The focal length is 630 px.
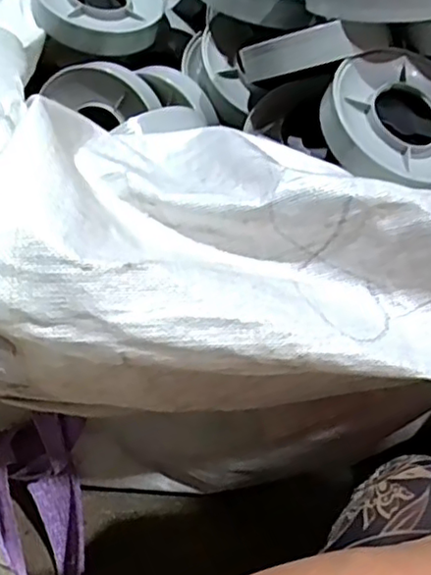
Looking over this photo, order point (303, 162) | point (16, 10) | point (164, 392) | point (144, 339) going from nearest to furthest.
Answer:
point (144, 339) → point (164, 392) → point (303, 162) → point (16, 10)

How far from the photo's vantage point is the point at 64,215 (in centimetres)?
39.8

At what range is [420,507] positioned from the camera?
39.5 cm

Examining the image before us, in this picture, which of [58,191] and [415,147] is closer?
[58,191]

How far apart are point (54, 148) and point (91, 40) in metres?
0.40

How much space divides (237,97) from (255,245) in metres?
0.33

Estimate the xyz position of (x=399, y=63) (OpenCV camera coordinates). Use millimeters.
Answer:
(185, -225, 636)

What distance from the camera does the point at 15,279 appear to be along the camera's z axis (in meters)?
0.38

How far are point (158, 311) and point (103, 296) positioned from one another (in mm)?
34

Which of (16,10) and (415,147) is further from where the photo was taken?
(16,10)

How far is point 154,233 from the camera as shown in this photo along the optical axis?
0.46 meters

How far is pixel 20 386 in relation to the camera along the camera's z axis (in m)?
0.45

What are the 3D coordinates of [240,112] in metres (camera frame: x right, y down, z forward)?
(0.028, -0.199, 0.725)

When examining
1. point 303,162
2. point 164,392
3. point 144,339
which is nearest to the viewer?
point 144,339

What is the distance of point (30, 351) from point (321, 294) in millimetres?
195

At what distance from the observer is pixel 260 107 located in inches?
27.10

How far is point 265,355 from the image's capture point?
390 millimetres

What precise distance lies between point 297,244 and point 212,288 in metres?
0.08

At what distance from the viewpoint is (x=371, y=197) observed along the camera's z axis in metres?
0.41

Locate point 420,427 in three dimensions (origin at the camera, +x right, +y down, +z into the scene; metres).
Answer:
(0.268, 0.182, 0.803)

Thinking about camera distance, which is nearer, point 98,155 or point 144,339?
point 144,339

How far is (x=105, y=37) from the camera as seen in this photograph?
30.33 inches

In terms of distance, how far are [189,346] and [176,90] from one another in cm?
42.5
